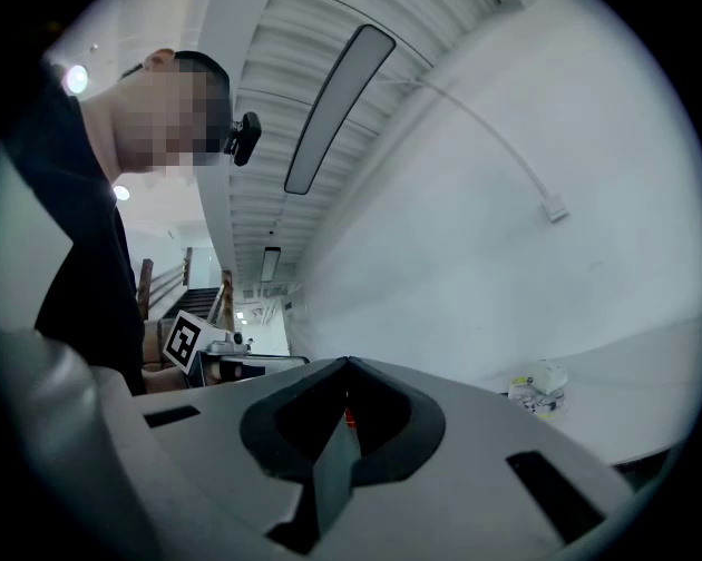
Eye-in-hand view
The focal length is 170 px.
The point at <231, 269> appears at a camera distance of 2.4 m.
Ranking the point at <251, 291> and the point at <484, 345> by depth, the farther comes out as the point at <251, 291>.
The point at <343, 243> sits 1.7 m from the camera.
